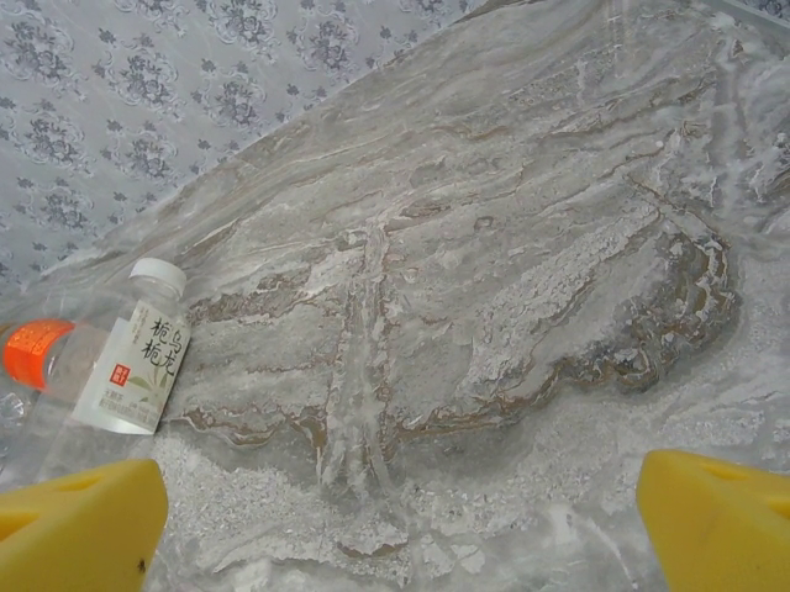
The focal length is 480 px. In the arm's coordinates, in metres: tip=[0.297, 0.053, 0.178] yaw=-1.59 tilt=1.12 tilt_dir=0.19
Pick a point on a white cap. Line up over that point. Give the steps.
White cap: pixel (161, 270)
Where the gripper would land: (549, 572)
Offset right in the picture ≈ -0.240 m
Offset up in the picture ≈ 0.211 m
Picture right, in the arm's axes = (cos(yaw), sin(yaw)) = (cos(-1.59), sin(-1.59)) = (-0.019, -1.000)
Picture up, in the arm's axes = (-sin(yaw), cos(yaw)) = (1.000, -0.019)
Move = offset right × picture right + offset up × picture up = -0.240 × (-0.019, -1.000) + 0.211 × (1.000, -0.019) = (0.216, 0.236) m
New position = tip + move = (0.297, 0.053) + (0.216, 0.236) = (0.513, 0.289) m
Distance to move = √(0.216² + 0.236²) = 0.320 m
Lined up to begin with (within 0.02 m)? 0.320 ≥ 0.02, so no
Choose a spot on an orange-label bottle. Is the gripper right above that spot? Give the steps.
Orange-label bottle: pixel (26, 350)
Where the gripper would land: (549, 572)
Offset right in the picture ≈ -0.344 m
Offset up in the picture ≈ 0.160 m
Picture right, in the arm's axes = (cos(yaw), sin(yaw)) = (cos(-1.59), sin(-1.59)) = (-0.019, -1.000)
Picture up, in the arm's axes = (-sin(yaw), cos(yaw)) = (1.000, -0.019)
Move = offset right × picture right + offset up × picture up = -0.344 × (-0.019, -1.000) + 0.160 × (1.000, -0.019) = (0.167, 0.341) m
New position = tip + move = (0.297, 0.053) + (0.167, 0.341) = (0.464, 0.394) m
Distance to move = √(0.167² + 0.341²) = 0.380 m
Lined up (within 0.02 m)? 0.380 ≥ 0.02, so no
